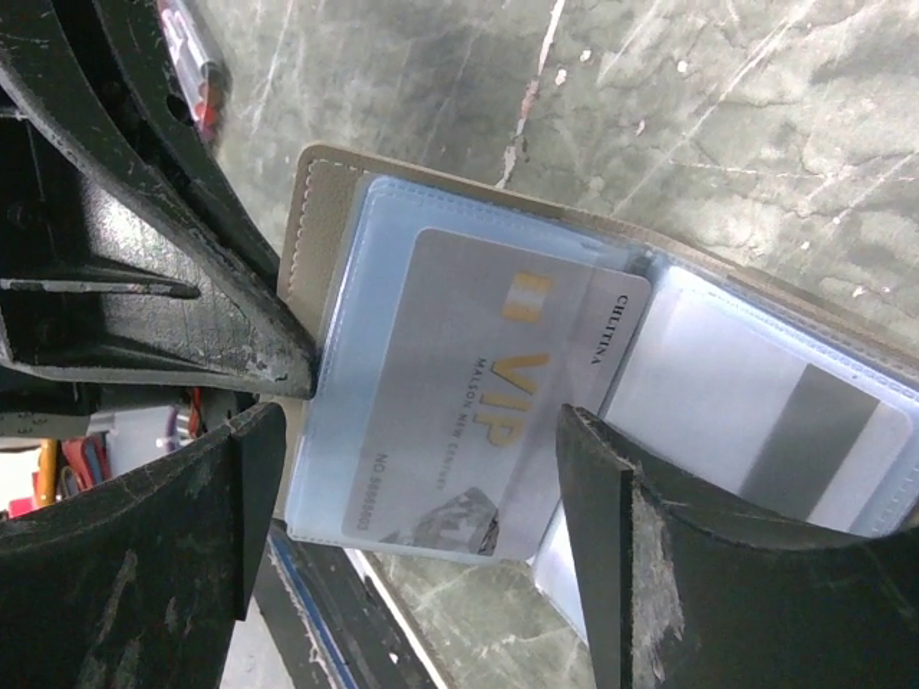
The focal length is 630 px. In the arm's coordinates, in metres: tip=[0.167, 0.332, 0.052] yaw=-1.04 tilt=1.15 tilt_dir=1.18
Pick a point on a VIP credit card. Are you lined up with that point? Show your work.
VIP credit card: pixel (470, 389)
Where the gripper would land if it went straight down: (419, 419)
Offset right in the image ≈ 0.012 m
Offset up in the image ≈ 0.008 m
Image right, in the arm's axes = (cos(yaw), sin(yaw)) = (cos(-1.04), sin(-1.04)) = (0.506, -0.862)
Image up, in the arm's axes = (-sin(yaw), cos(yaw)) = (0.862, 0.506)
Move = offset right × image right + offset up × image up = 0.012 × (0.506, -0.862) + 0.008 × (0.862, 0.506) = (0.013, -0.006) m
Goal = tip + move = (0.167, 0.332) + (0.013, -0.006) = (0.180, 0.326) m
Length of the move = √(0.013² + (-0.006)²) = 0.014 m
Lined up (within 0.02 m)? 0.014 < 0.02, so yes
